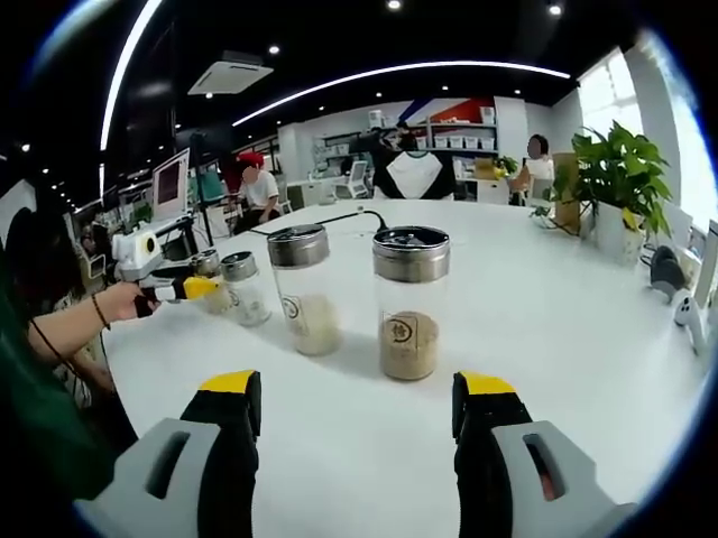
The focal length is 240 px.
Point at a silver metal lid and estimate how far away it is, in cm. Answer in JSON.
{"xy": [410, 252], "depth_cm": 13.7}
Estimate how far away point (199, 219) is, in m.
1.742
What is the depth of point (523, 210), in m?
0.784
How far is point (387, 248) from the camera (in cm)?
14.4
